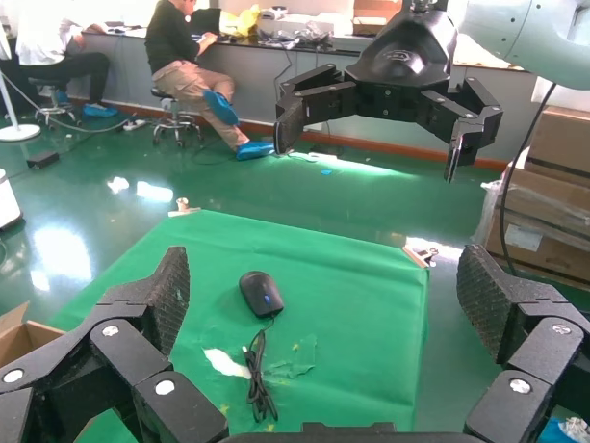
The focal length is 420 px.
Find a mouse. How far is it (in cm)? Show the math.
Position in the image: (260, 294)
Endpoints: (246, 301), (276, 286)
Span in pixels = √((276 − 246)² + (301 − 286)²) = 34 px
True span ≈ 5.6 cm
Distance from the camera = focal length × true span ÷ span in pixels = 420 × 5.6 ÷ 34 = 69.2 cm
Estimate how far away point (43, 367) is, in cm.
9.5
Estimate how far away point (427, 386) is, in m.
1.33
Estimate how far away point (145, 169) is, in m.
2.55
